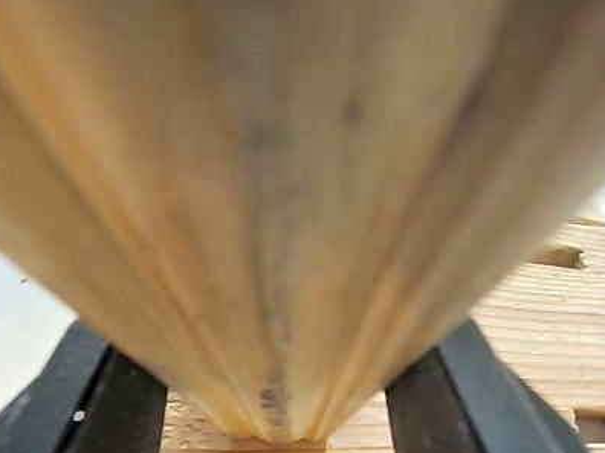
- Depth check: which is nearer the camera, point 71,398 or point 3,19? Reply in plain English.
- Point 3,19 is in front.
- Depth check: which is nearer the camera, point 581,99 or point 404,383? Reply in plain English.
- Point 581,99 is in front.
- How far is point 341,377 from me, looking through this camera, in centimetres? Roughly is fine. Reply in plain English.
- Looks like 7 cm.
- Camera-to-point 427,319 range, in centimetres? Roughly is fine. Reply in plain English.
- About 6 cm.
